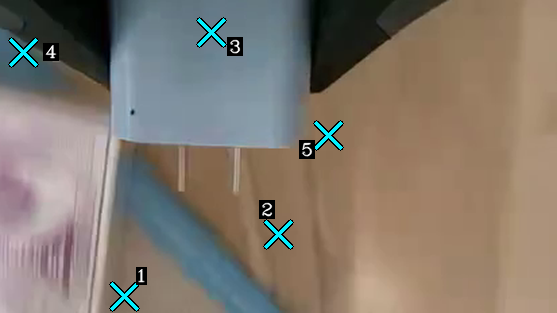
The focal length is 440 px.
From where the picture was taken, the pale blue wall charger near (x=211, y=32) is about eight centimetres away.
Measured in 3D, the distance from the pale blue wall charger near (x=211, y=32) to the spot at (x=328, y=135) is seven centimetres.
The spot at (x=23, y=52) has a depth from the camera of thirteen centimetres.
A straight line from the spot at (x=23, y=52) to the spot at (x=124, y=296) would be ten centimetres long.
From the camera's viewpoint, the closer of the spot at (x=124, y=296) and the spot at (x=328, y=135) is the spot at (x=328, y=135).
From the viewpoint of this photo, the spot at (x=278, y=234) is sixteen centimetres away.
